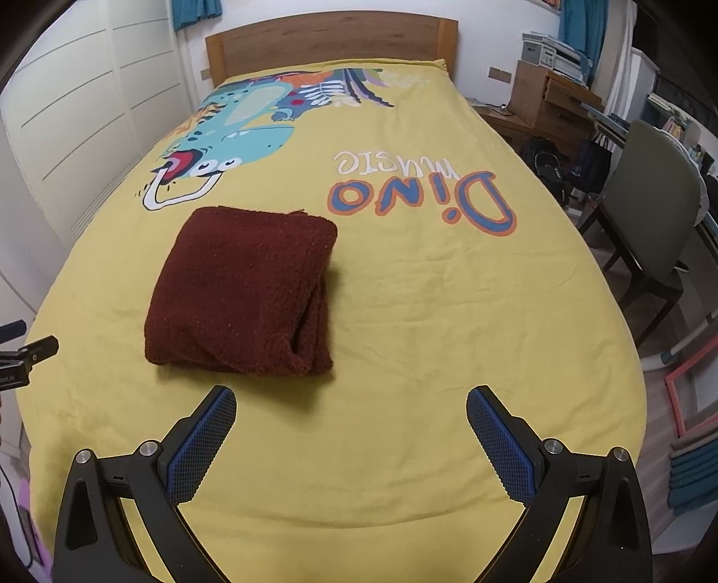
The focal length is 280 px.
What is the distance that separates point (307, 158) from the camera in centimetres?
57.1

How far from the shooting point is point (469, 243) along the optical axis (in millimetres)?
402

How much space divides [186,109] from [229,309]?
80.86 inches

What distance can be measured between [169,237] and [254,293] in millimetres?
331

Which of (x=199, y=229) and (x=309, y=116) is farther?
(x=309, y=116)

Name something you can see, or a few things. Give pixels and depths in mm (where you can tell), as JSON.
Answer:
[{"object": "wooden headboard", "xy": [332, 43]}, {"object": "teal cartoon dinosaur", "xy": [237, 134], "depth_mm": 730}]

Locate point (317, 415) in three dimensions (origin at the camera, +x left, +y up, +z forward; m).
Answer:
(0.040, -0.116, 0.279)

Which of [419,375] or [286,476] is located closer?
[286,476]

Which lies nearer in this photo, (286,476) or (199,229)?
(286,476)

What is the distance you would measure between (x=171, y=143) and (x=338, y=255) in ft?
3.357

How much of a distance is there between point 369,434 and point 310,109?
1.070m

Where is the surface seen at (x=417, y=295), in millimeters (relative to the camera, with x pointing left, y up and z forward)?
(-82, 14, 355)

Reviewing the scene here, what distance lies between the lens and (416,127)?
71.7 cm

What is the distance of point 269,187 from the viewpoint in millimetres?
506

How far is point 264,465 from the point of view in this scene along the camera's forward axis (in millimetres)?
249

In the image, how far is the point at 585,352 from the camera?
298 mm

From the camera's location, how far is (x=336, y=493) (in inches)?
9.26

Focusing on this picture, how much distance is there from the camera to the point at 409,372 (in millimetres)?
302
